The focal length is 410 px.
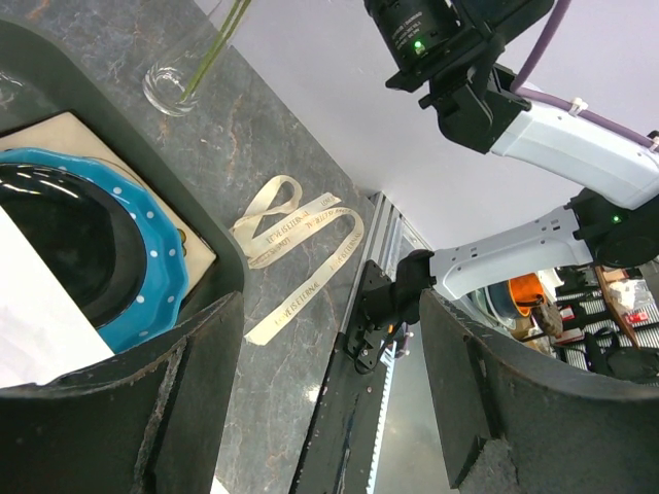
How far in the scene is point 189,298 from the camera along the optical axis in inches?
16.08

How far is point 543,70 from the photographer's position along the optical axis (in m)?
0.642

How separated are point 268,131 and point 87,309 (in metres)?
0.449

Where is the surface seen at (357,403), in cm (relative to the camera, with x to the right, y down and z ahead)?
(3.2, 22.3, 57.8)

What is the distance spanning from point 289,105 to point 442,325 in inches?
29.18

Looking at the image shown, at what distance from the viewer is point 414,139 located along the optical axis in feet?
2.587

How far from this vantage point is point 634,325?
10.217 ft

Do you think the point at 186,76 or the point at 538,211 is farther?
the point at 538,211

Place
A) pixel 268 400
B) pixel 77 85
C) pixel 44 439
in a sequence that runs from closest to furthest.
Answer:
pixel 44 439 < pixel 77 85 < pixel 268 400

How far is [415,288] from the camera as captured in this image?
0.586 m

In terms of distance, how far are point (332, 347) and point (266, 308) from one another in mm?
126

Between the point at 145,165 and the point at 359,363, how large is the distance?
0.396 metres

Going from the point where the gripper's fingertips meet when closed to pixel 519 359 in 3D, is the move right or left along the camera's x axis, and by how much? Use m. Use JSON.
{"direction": "right", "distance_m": 0.040}

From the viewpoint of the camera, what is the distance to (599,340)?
144.68 inches

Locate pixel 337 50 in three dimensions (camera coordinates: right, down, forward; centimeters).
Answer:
(0.3, -34.9, 70.8)

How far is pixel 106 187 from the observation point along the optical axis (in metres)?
0.382

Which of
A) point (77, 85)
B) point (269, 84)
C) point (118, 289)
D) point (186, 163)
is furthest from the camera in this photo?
point (269, 84)

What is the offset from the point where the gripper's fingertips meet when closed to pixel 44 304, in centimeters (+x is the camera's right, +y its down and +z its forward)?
(-19.6, 1.9, 12.2)

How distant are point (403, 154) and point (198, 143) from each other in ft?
1.388

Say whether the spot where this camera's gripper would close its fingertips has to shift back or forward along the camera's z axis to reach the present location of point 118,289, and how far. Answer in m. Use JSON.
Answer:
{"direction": "forward", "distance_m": 0.183}

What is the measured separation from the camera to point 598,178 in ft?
1.313

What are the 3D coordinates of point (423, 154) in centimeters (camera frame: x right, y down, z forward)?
(17.7, -18.8, 80.7)

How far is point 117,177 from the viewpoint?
0.384m

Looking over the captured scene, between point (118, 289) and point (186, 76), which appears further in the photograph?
point (186, 76)

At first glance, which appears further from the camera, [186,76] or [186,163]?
[186,76]

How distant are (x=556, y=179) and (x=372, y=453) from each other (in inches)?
23.81

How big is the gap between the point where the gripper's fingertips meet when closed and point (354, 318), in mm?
500
